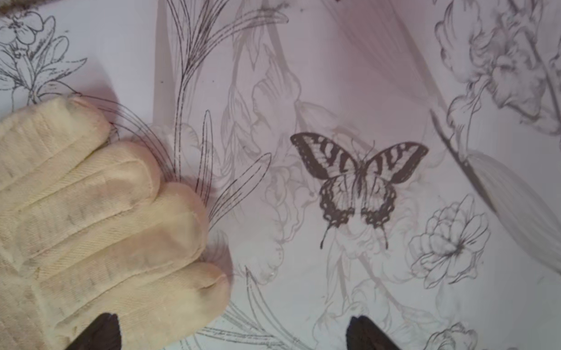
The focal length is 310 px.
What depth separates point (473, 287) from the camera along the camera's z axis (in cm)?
23.6

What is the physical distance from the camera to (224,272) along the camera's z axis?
0.17m

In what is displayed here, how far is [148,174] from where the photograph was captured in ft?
0.45

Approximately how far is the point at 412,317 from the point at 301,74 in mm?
166

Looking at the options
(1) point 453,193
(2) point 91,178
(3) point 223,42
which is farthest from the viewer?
(1) point 453,193

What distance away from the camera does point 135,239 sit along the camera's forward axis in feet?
0.45

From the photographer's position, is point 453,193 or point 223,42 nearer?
point 223,42

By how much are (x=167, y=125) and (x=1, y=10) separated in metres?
0.10

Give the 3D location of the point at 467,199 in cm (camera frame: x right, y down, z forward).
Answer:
(12.1, 1.5, 22.5)

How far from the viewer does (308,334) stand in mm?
195

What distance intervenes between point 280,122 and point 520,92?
0.17 metres

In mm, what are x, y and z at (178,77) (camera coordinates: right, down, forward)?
(-53, -47, 149)

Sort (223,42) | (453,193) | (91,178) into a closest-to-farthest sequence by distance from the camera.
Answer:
(91,178), (223,42), (453,193)

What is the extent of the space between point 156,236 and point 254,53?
102 millimetres

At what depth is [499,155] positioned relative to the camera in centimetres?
22.9

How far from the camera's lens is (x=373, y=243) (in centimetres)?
20.3

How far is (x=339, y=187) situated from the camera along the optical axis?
19.0 centimetres

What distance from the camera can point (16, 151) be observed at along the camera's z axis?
0.391ft

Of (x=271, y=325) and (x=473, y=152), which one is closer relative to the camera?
(x=271, y=325)

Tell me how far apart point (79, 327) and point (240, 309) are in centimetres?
8.3

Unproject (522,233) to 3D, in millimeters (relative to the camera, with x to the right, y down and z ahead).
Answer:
(167, 38, 246)

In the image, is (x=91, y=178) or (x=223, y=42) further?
(x=223, y=42)

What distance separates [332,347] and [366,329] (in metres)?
0.12
